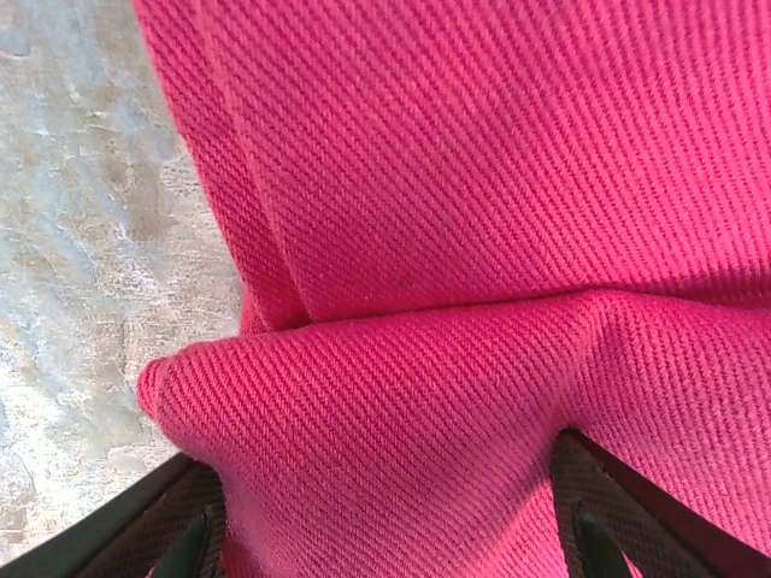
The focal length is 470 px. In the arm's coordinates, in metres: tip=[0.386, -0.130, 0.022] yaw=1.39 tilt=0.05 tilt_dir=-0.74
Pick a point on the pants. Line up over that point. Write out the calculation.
Pants: at (482, 241)
Going straight down, the gripper lands at: (391, 456)
Gap right in the image ≈ 0.016 m
Gap up in the image ≈ 0.043 m
Image right, in the arm's axes = (cos(yaw), sin(yaw)) = (cos(1.39), sin(1.39)) = (0.180, 0.984)
Image up, in the arm's axes = (-sin(yaw), cos(yaw)) = (-0.984, 0.180)
Move = gap right × image right + gap up × image up = 0.016 × (0.180, 0.984) + 0.043 × (-0.984, 0.180) = (-0.039, 0.023) m
New position = tip + move = (0.386, -0.130) + (-0.039, 0.023) = (0.347, -0.107) m
Length of the move = √((-0.039)² + 0.023²) = 0.045 m
Lined up already (within 0.02 m)? 0.045 ≥ 0.02, so no
